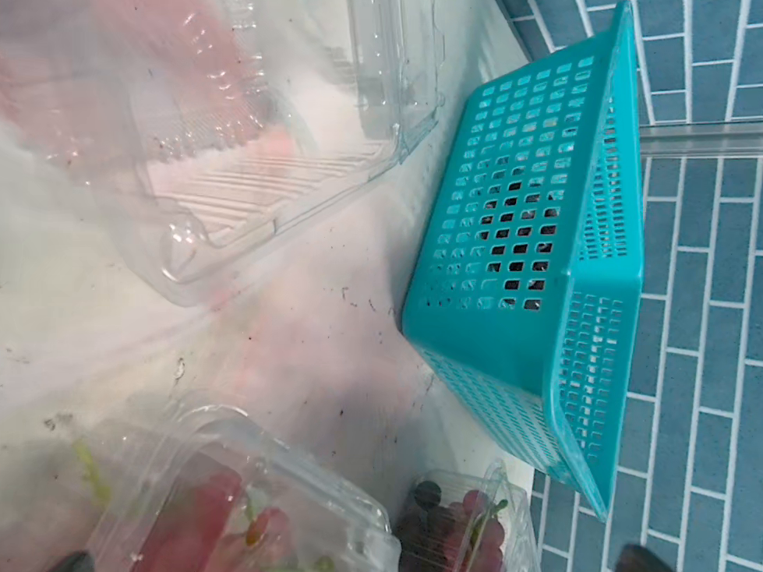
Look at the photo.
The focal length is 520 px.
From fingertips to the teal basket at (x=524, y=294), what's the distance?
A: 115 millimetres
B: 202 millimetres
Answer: B
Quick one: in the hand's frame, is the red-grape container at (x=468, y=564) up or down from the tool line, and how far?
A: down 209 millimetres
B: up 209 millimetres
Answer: A
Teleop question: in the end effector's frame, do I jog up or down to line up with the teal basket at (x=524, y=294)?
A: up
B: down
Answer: B
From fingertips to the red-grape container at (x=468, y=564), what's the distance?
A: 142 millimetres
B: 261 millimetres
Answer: B
